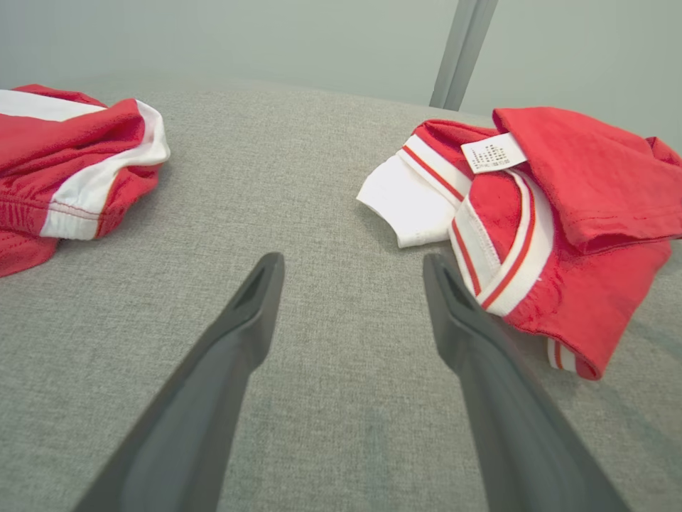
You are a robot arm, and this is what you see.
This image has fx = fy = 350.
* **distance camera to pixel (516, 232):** 18.3 cm.
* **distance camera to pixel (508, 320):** 17.3 cm.
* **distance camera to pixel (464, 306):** 8.5 cm.
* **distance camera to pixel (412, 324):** 18.1 cm.
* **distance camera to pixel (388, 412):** 15.3 cm.
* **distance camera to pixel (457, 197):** 21.6 cm.
